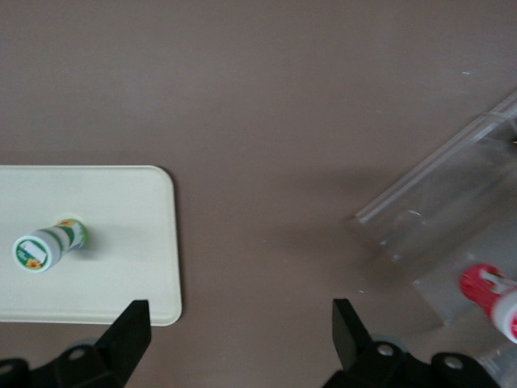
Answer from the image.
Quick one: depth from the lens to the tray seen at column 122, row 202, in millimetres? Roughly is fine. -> 479
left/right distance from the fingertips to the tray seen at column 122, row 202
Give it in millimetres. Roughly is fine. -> left 208
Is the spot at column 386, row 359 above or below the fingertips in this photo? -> below
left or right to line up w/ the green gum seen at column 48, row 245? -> left
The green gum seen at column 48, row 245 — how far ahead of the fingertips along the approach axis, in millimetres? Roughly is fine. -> 254
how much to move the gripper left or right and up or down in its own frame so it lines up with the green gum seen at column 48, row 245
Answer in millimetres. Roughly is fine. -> left 278; down 48
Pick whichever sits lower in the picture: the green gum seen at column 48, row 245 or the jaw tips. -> the jaw tips
